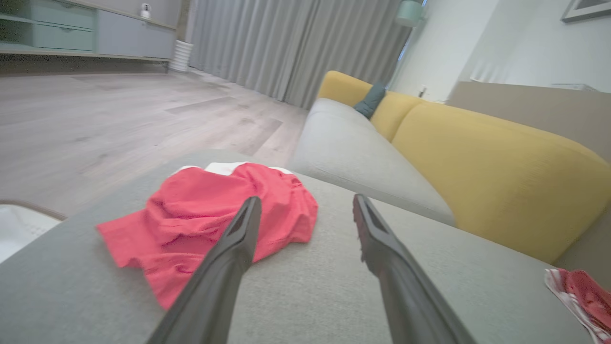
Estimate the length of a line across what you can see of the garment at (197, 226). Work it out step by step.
True span ≈ 27.9 cm
Opposite edges: (118, 265), (298, 179)
Span in the image = √((298 − 118)² + (265 − 179)²) = 199 px
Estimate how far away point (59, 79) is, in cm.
148.8
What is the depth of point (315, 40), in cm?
344.0
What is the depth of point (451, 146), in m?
0.997
